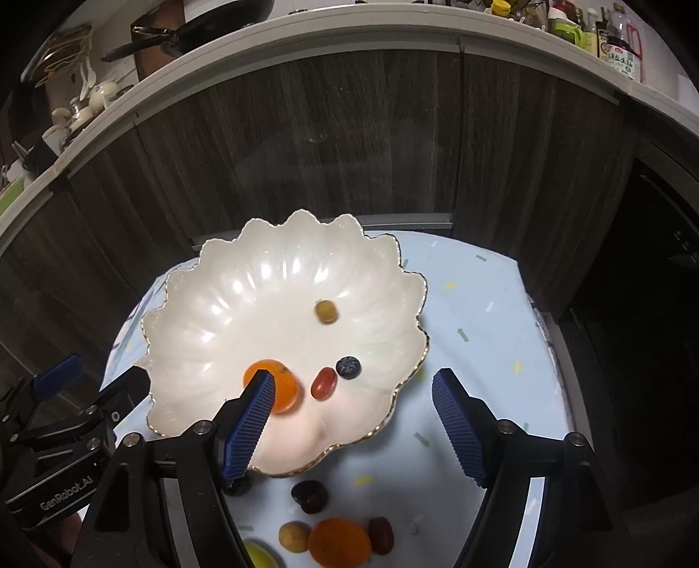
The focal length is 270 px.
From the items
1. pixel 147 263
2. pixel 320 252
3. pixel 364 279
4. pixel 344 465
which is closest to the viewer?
pixel 344 465

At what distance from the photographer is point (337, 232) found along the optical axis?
29.8 cm

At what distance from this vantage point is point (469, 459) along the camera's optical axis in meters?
0.071

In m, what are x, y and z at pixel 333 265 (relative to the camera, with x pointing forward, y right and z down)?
(0.304, -0.023, -0.040)

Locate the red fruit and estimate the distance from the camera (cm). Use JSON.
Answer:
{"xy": [323, 382], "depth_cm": 22.2}

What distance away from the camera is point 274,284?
31.8cm

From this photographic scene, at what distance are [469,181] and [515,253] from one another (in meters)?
0.225

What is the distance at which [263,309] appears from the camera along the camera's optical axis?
302 millimetres

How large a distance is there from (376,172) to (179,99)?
38.8cm

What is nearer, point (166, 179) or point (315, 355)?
point (315, 355)

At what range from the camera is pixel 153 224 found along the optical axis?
0.500 meters

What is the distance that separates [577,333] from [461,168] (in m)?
0.565

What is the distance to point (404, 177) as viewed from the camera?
43.2cm

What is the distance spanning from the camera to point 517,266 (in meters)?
0.289

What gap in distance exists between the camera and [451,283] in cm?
29.9

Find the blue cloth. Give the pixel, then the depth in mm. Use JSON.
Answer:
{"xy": [481, 314], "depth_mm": 266}

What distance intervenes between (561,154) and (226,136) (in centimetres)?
61.0

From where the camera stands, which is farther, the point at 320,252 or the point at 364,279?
the point at 320,252

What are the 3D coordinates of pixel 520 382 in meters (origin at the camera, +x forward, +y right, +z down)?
(0.208, 0.155, 0.077)
